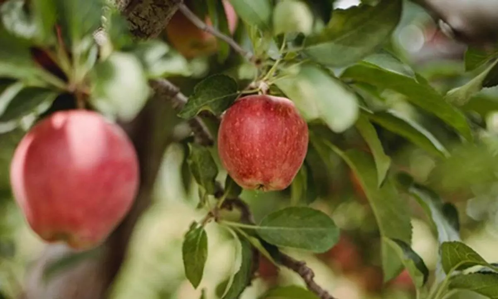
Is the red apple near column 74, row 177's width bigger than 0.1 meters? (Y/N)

N

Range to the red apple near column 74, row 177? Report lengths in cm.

Roughly 66.4 centimeters.

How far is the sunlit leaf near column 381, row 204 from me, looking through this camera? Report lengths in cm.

The depth is 65.5 centimeters.

